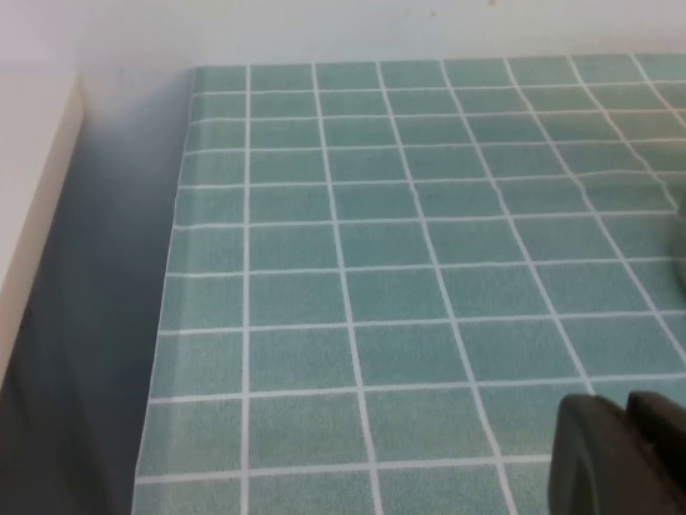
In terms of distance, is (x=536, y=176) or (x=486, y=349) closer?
(x=486, y=349)

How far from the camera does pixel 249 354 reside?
0.347 meters

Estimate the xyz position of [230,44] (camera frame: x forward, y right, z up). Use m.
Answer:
(0.574, -0.086, 0.162)

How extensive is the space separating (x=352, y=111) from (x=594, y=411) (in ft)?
1.475

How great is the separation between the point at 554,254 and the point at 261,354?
17.1 cm

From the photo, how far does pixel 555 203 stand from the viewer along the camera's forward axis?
45.2 cm

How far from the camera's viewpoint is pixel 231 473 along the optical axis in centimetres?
29.7

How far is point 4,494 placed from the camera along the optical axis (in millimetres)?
806

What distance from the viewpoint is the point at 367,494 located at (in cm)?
29.2

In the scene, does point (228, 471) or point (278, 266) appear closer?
point (228, 471)

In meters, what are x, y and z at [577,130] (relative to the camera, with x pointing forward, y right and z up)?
(0.521, 0.159, 0.086)

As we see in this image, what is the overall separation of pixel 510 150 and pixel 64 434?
0.553m

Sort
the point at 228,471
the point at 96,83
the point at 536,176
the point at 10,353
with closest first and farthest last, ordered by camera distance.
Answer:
the point at 228,471 < the point at 10,353 < the point at 536,176 < the point at 96,83

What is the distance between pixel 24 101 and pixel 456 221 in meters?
0.322

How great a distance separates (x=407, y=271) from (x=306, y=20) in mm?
260

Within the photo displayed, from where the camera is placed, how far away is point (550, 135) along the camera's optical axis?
515mm

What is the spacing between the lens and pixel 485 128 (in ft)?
1.708

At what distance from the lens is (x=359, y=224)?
42.9cm

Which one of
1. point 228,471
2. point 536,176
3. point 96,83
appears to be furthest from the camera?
point 96,83

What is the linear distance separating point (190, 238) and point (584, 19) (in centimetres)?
37.0

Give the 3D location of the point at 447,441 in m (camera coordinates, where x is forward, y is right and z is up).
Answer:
(0.313, 0.043, -0.076)

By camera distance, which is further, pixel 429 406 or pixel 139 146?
pixel 139 146

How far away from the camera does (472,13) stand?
0.582m
